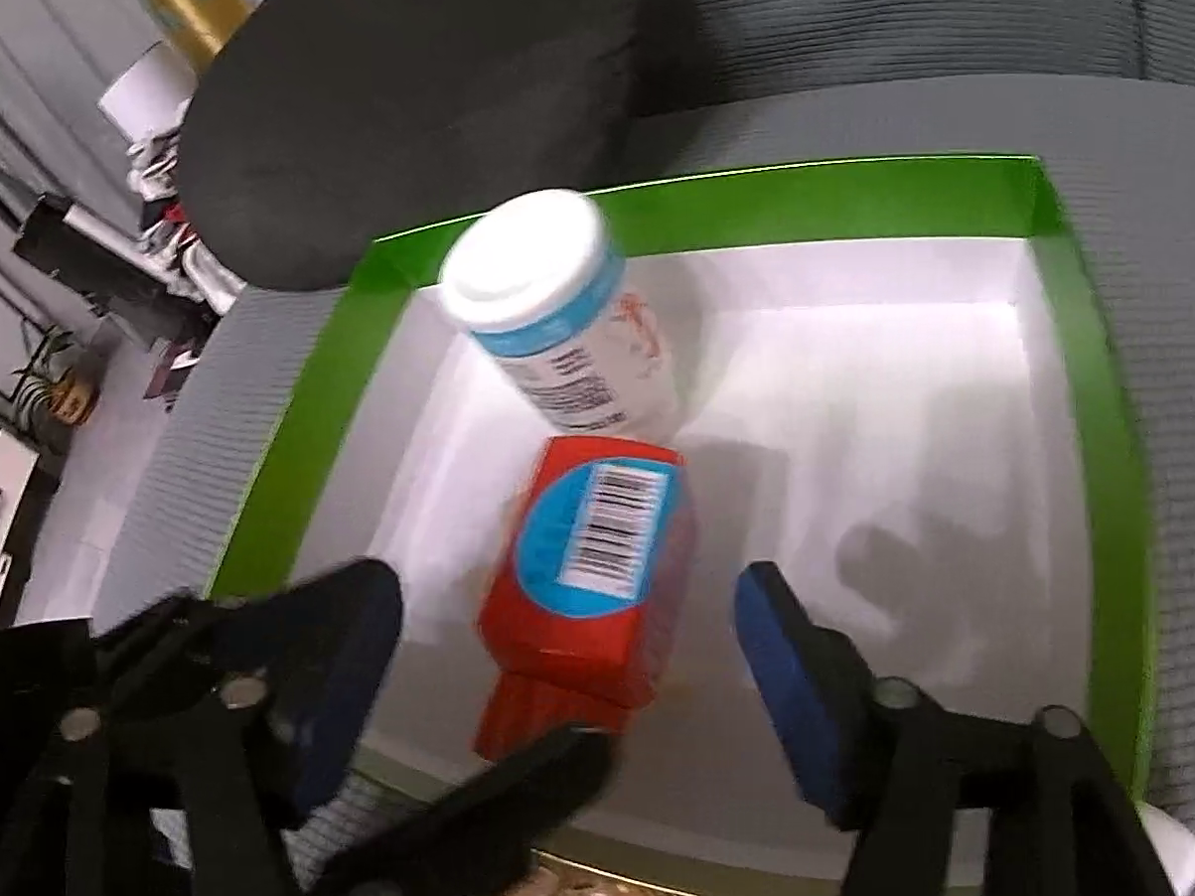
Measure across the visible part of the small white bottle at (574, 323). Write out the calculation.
True size ≈ 4.5 cm
Edges: (499, 363), (637, 291)
Size in pixels = sqrt((637 - 499)^2 + (363 - 291)^2) = 156 px
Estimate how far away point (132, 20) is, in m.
0.784
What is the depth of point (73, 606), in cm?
115.2
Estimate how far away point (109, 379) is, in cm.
174.4
